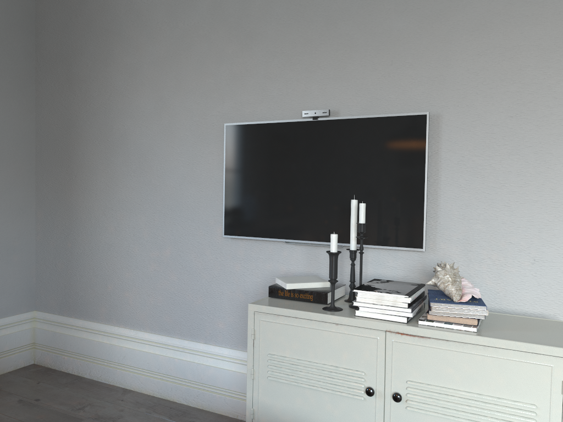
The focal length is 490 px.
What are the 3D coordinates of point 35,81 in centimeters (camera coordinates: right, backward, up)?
(-169, -335, 87)

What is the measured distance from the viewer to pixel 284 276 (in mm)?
2499

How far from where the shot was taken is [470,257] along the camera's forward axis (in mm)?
2084

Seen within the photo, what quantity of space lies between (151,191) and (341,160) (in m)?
1.22

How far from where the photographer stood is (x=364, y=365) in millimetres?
1772

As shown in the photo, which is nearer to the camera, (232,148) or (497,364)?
(497,364)

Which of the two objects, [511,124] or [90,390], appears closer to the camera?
[511,124]

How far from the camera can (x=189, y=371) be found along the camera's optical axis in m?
2.74

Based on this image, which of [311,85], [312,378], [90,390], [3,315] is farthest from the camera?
[3,315]

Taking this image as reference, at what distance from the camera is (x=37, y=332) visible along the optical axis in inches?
131

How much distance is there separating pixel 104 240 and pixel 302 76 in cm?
163

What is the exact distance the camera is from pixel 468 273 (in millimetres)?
2089

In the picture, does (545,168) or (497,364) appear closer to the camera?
(497,364)

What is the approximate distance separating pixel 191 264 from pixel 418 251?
128cm

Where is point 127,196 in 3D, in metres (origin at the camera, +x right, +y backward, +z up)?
(-0.94, -2.98, 0.07)

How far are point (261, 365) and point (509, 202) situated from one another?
1215 mm

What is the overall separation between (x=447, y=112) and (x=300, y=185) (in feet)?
2.48

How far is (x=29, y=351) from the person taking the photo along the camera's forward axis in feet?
10.9

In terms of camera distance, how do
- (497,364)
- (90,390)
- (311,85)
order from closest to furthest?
1. (497,364)
2. (311,85)
3. (90,390)

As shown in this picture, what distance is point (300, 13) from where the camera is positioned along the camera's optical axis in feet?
7.95

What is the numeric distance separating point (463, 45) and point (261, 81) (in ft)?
3.24

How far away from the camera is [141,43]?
9.52 feet

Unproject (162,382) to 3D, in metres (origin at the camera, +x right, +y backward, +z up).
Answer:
(-0.69, -2.83, -1.02)
